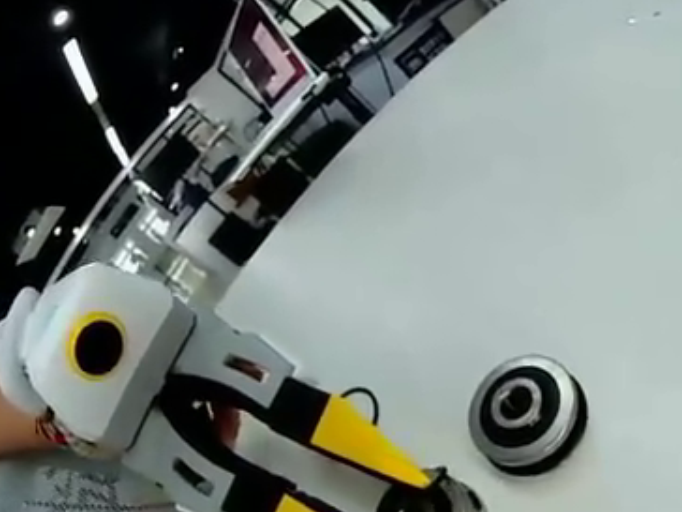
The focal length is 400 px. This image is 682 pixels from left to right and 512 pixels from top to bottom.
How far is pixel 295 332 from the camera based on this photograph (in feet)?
1.068

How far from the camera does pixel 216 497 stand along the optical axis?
0.445 feet

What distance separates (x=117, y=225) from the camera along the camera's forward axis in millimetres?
4794

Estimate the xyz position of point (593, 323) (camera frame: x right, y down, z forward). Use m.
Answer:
(0.103, 0.024, 0.138)

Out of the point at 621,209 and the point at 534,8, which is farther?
the point at 534,8

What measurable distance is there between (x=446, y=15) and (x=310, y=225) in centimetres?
209.4

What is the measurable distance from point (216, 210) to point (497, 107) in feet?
12.034

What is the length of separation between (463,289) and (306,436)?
11.9cm

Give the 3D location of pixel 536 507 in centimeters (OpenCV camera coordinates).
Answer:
(6.7, 8.5, 10.4)

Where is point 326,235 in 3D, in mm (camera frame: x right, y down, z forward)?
(-15, -22, 423)

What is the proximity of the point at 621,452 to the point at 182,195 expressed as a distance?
13.383ft

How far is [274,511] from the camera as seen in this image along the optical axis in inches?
5.18

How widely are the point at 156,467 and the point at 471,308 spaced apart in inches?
6.80

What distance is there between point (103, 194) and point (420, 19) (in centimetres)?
460.4

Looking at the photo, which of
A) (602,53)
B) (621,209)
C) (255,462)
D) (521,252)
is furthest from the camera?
(602,53)

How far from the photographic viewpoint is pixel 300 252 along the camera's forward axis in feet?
1.487

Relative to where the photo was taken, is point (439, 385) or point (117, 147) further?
point (117, 147)

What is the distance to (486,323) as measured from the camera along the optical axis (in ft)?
0.599

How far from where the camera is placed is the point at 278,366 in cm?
16.3

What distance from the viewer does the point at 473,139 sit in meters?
0.335

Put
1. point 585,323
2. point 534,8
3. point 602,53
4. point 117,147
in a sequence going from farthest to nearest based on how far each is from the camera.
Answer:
point 117,147 → point 534,8 → point 602,53 → point 585,323

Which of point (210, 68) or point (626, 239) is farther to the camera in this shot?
point (210, 68)

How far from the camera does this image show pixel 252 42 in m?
0.753
